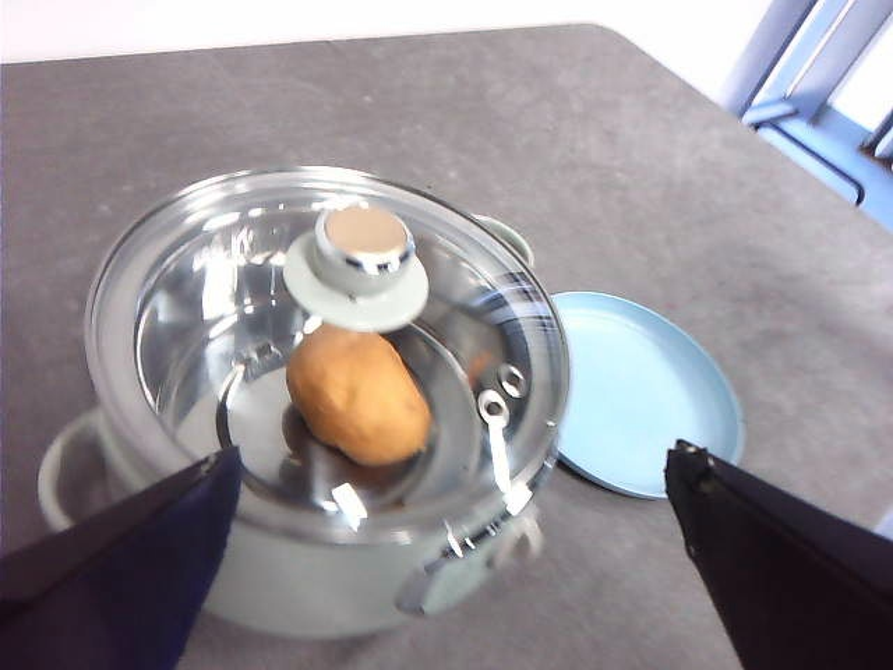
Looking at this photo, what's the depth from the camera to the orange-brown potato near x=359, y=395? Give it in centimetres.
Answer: 35 cm
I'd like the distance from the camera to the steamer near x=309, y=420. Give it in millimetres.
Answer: 371 mm
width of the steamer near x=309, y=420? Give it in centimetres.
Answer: 22 cm
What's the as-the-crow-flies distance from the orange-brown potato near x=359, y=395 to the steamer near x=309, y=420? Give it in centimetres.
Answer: 4 cm
